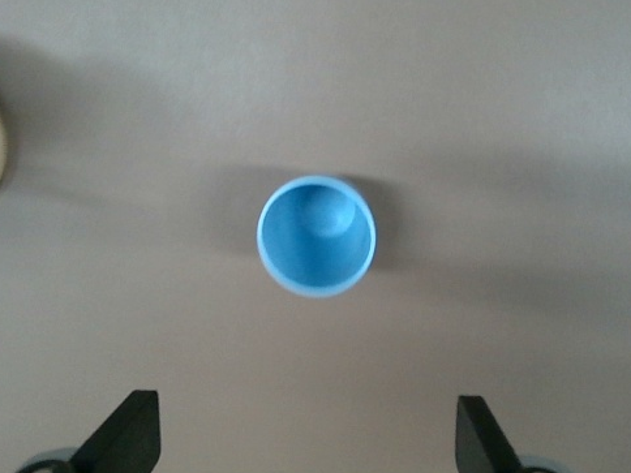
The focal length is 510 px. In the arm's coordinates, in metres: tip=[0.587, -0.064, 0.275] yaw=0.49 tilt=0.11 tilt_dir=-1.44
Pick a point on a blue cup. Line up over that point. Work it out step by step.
Blue cup: at (317, 232)
Going straight down, the gripper lands at: (339, 252)
Gap right in the picture ≈ -0.020 m
Gap up in the picture ≈ 0.009 m
Picture right, in the arm's axes = (cos(yaw), sin(yaw)) = (cos(0.49), sin(0.49)) = (0.882, 0.471)
Picture up, in the arm's axes = (-sin(yaw), cos(yaw)) = (-0.471, 0.882)
Move = gap right · picture right + gap up · picture up = -0.020 · (0.882, 0.471) + 0.009 · (-0.471, 0.882) = (-0.022, -0.001) m
Target = tip + move = (0.587, -0.064) + (-0.022, -0.001) = (0.565, -0.065) m
Distance to move = √((-0.022)² + (-0.001)²) = 0.022 m
Lined up to begin with (within 0.02 m)? 0.022 ≥ 0.02, so no
